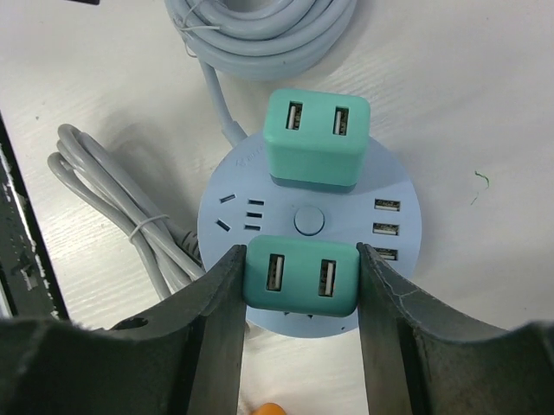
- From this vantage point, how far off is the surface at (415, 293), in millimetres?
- Approximately 91 mm.
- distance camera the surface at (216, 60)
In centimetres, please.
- It's about 21.3 cm away.
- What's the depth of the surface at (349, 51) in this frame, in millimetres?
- 213 mm from the camera.
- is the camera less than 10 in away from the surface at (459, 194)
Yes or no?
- Yes.
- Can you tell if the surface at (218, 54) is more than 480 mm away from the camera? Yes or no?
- No.
